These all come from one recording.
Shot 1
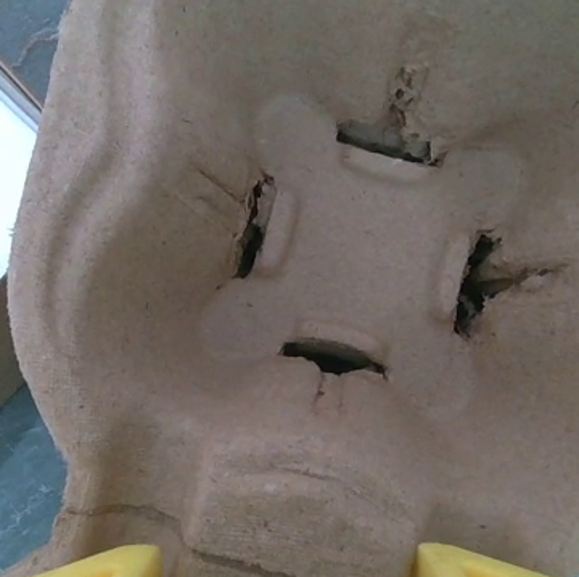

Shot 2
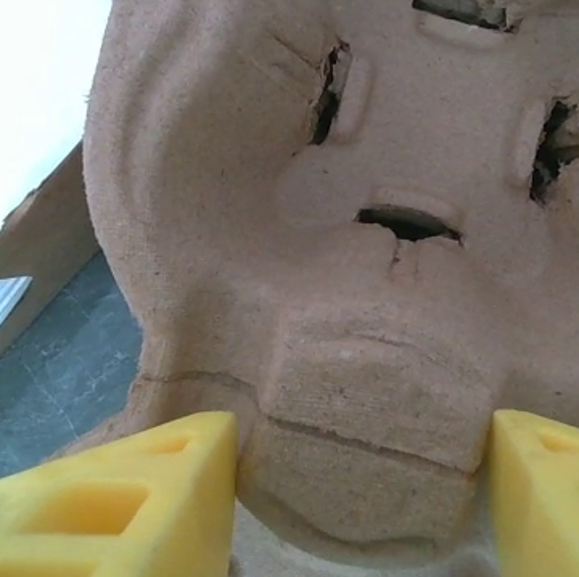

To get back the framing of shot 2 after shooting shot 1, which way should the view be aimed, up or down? Down.
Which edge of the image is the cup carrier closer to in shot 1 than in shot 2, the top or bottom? Bottom.
